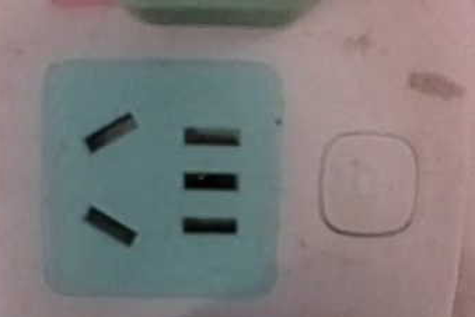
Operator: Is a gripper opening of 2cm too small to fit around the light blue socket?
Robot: yes
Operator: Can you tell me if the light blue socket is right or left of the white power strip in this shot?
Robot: left
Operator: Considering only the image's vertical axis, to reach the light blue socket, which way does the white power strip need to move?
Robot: down
